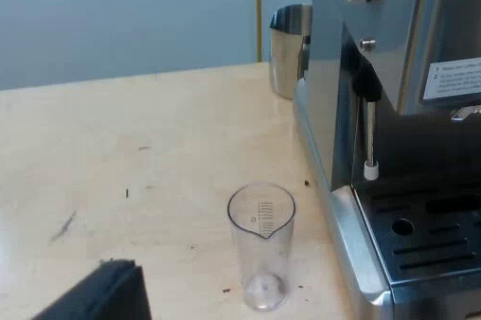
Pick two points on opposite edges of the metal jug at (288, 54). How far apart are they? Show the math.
Actual size ≈ 11.1 cm
Edge pixels: (285, 97), (292, 5)
Size in pixels = √((292 − 285)² + (97 − 5)²) = 92 px
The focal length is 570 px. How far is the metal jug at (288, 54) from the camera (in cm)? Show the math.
Depth = focal length × actual size / size in pixels = 570 × 11.1 / 92 = 68.8 cm
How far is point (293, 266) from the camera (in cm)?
53.2
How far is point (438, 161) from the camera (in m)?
0.531
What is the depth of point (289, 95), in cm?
71.1
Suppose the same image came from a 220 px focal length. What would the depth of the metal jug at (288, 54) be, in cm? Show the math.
Depth = focal length × actual size / size in pixels = 220 × 11.1 / 92 = 26.5 cm
